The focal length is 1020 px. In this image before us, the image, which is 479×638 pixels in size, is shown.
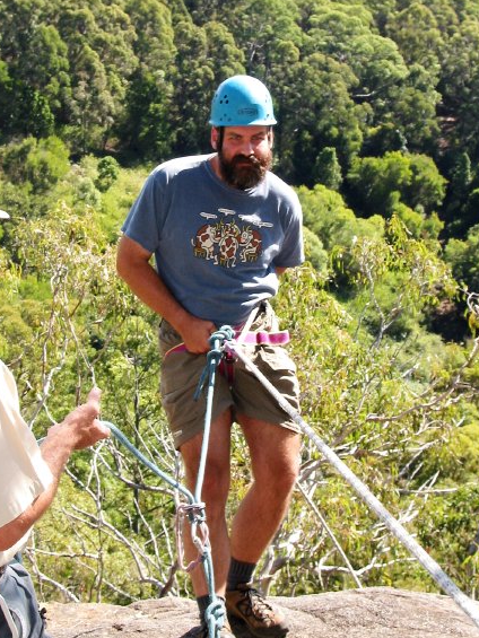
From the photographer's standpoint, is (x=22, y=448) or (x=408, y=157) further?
(x=408, y=157)

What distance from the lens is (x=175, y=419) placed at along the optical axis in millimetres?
3201

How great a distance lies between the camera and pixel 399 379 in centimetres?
802

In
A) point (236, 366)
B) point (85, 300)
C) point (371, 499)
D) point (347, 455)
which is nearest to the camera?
point (371, 499)

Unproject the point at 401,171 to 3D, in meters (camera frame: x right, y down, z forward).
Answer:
(6.19, -5.64, 38.62)

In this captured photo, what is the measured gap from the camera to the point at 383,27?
4720 centimetres

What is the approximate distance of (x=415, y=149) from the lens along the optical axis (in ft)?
138

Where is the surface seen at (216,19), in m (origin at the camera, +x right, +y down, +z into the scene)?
(-1.05, -13.54, 45.42)

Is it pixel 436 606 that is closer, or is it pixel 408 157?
pixel 436 606

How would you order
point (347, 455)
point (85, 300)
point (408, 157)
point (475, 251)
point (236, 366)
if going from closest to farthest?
1. point (236, 366)
2. point (347, 455)
3. point (85, 300)
4. point (475, 251)
5. point (408, 157)

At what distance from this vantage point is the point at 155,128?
131 feet

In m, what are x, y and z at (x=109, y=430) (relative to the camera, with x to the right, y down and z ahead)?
(-0.30, 0.26, 2.37)

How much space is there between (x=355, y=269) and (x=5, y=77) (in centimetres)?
3471

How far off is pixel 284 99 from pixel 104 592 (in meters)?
34.8

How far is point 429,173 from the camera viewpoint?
3922 centimetres

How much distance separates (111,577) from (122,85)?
3435 centimetres

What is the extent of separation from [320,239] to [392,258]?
24.6 metres

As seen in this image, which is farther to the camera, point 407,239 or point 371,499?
point 407,239

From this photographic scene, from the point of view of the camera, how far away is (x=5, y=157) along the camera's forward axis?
119ft

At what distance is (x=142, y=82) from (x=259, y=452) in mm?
38743

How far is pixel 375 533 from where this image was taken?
7399 mm

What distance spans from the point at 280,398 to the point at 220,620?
2.15ft

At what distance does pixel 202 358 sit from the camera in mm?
3212
